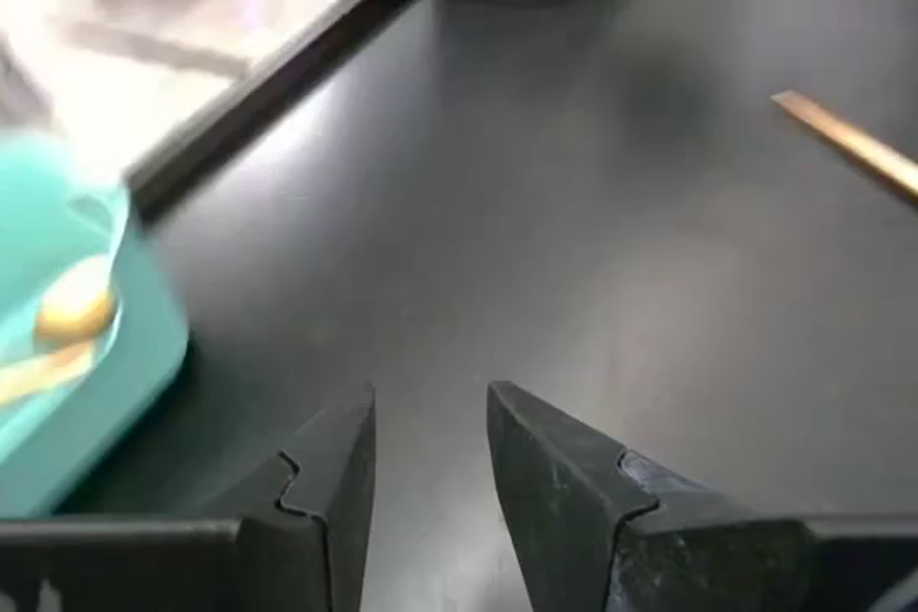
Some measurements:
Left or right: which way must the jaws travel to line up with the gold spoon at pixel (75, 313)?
left
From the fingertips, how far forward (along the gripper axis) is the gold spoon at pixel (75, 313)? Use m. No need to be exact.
0.16 meters
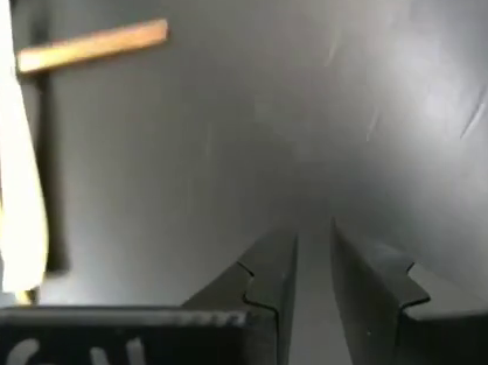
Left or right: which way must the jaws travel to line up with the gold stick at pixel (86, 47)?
left
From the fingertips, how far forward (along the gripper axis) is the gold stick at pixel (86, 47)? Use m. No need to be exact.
0.13 meters
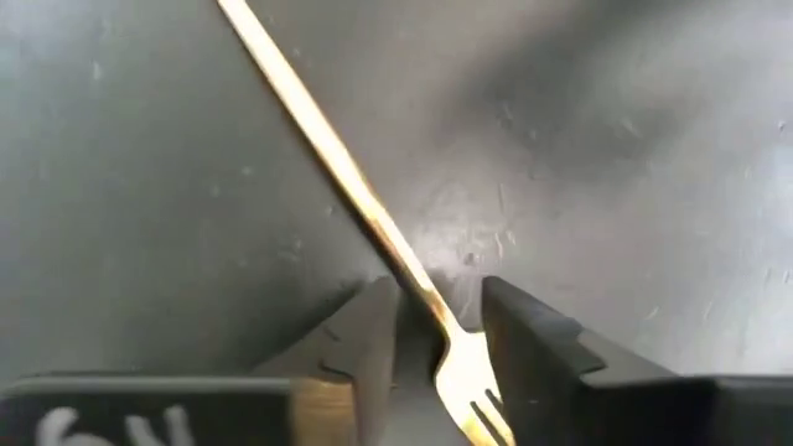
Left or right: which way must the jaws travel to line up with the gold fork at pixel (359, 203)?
left
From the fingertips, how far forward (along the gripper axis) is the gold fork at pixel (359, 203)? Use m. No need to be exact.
0.02 meters
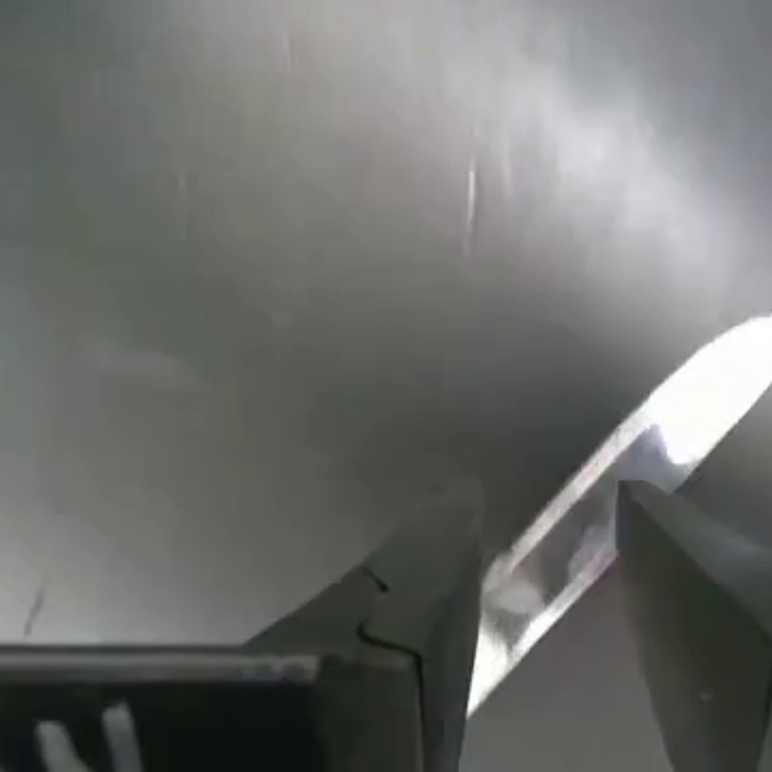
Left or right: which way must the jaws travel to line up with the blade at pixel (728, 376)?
right
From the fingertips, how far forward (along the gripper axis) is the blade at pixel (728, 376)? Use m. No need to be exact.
0.05 meters
